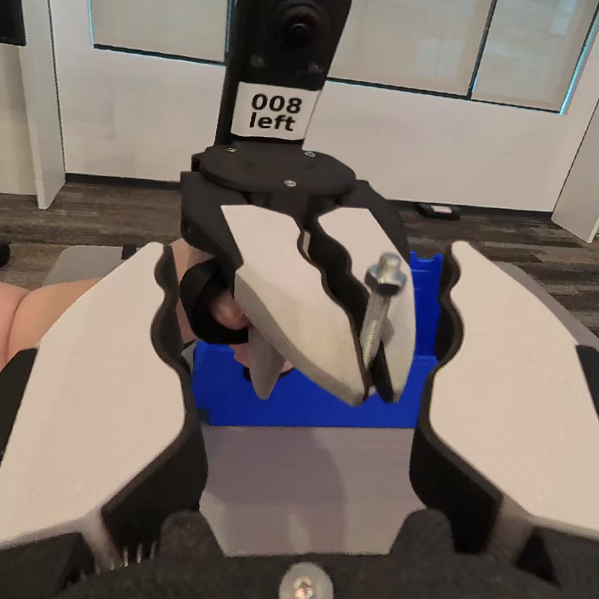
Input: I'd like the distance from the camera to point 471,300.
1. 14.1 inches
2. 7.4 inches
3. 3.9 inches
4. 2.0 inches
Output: 3. 3.9 inches
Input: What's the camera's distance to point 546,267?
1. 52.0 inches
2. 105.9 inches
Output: 2. 105.9 inches
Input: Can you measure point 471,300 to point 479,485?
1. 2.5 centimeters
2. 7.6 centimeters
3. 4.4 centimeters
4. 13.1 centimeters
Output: 3. 4.4 centimeters
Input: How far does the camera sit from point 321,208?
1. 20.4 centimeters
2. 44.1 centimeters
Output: 1. 20.4 centimeters
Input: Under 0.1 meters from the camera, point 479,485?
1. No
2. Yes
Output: 2. Yes
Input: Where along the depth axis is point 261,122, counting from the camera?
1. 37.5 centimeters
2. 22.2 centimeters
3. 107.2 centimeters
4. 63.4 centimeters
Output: 2. 22.2 centimeters
